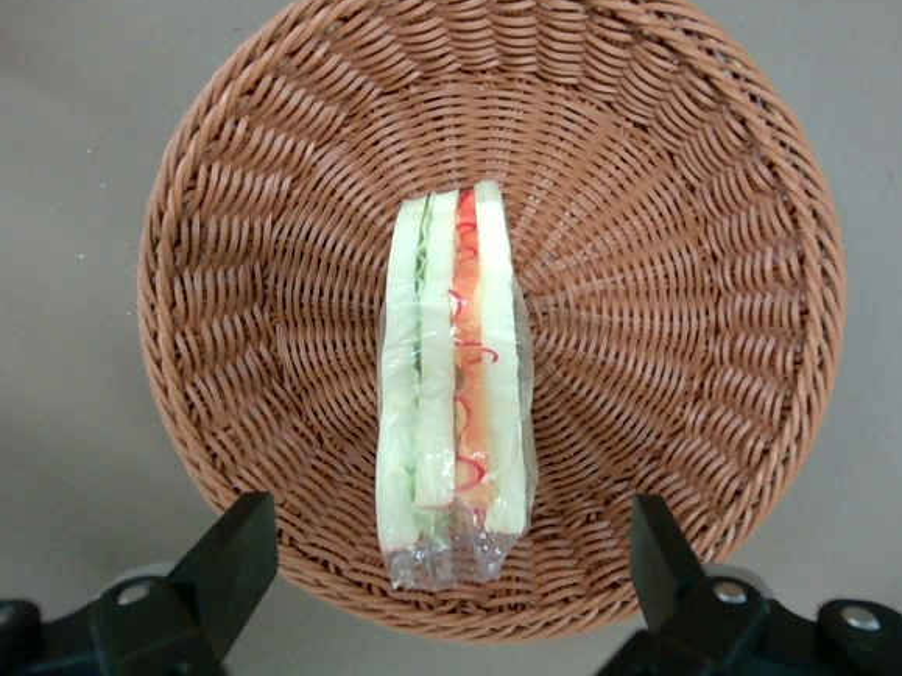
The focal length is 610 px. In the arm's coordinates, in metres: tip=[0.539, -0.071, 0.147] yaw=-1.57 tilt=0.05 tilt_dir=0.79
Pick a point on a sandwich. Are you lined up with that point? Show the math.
Sandwich: at (454, 397)
Where the gripper would land: (467, 463)
Offset right in the image: about -0.005 m
Offset up in the image: about 0.017 m
Image right, in the arm's axes = (cos(yaw), sin(yaw)) = (cos(-1.57), sin(-1.57)) = (0.001, -1.000)
Image up, in the arm's axes = (-sin(yaw), cos(yaw)) = (1.000, 0.001)
Move = offset right * image right + offset up * image up = -0.005 * (0.001, -1.000) + 0.017 * (1.000, 0.001) = (0.017, 0.005) m
New position = tip + move = (0.539, -0.071) + (0.017, 0.005) = (0.556, -0.066) m
Distance to move = sqrt(0.017^2 + 0.005^2) = 0.018 m
Lined up (within 0.02 m)? 0.018 < 0.02, so yes
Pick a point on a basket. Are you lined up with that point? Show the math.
Basket: at (701, 240)
Where the gripper would land: (467, 463)
Offset right in the image: about 0.102 m
Offset up in the image: about 0.067 m
Image right, in the arm's axes = (cos(yaw), sin(yaw)) = (cos(-1.57), sin(-1.57)) = (0.001, -1.000)
Image up, in the arm's axes = (-sin(yaw), cos(yaw)) = (1.000, 0.001)
Move = offset right * image right + offset up * image up = 0.102 * (0.001, -1.000) + 0.067 * (1.000, 0.001) = (0.067, -0.102) m
New position = tip + move = (0.539, -0.071) + (0.067, -0.102) = (0.606, -0.173) m
Distance to move = sqrt(0.067^2 + (-0.102)^2) = 0.122 m
Lined up (within 0.02 m)? 0.122 >= 0.02, so no
